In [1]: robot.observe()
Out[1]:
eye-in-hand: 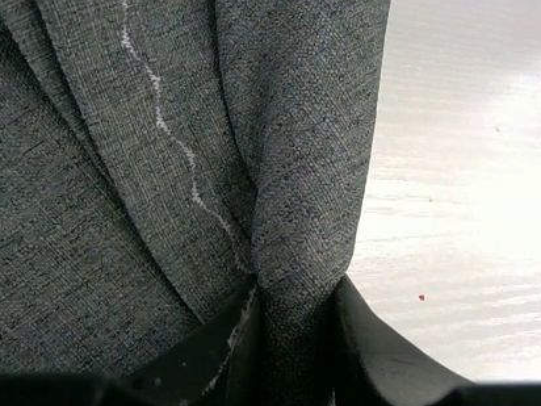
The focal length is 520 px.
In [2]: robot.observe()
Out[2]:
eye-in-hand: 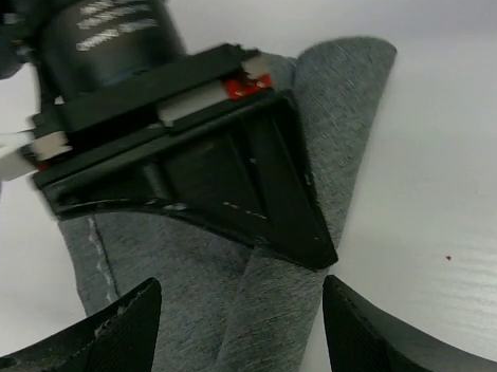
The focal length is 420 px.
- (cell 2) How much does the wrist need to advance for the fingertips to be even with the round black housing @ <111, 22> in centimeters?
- 7.1 cm
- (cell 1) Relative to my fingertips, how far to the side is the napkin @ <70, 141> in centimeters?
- 6.3 cm to the left
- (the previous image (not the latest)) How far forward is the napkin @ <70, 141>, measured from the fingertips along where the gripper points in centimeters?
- 2.9 cm
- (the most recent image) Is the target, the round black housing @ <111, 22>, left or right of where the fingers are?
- left
